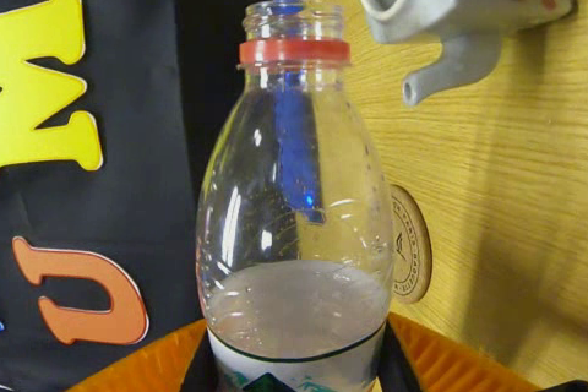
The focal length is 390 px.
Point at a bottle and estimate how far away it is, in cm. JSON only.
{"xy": [294, 254], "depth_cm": 9.0}
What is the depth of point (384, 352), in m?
0.110
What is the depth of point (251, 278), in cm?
9.1
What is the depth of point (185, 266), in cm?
62.9
